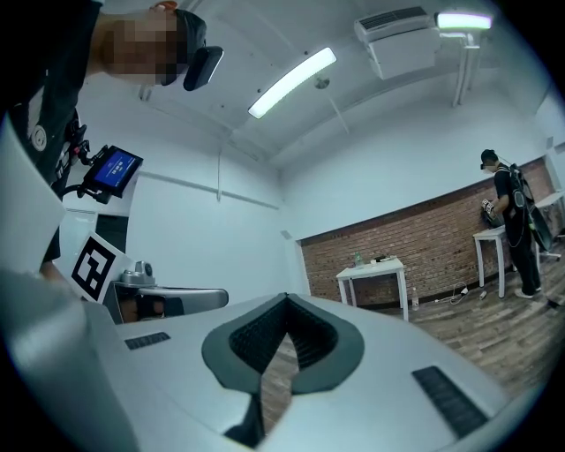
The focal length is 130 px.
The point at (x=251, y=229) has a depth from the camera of 205.6 cm.
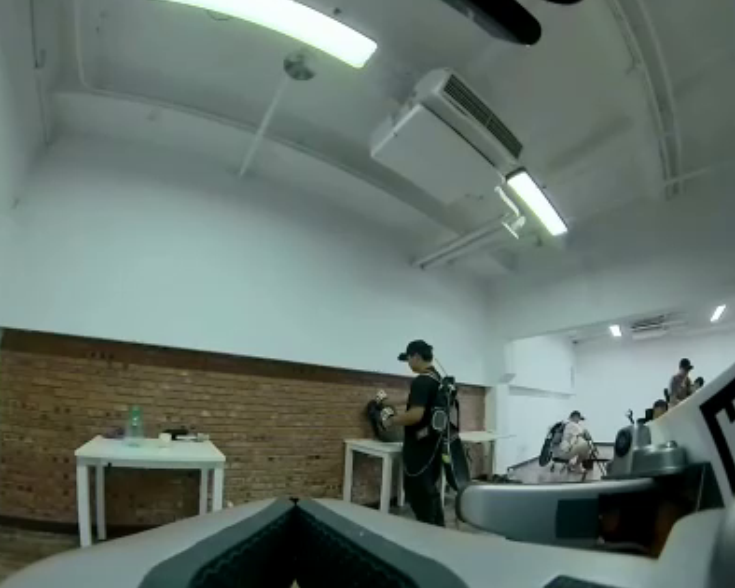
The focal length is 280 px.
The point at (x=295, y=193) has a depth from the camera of 276.0 cm.
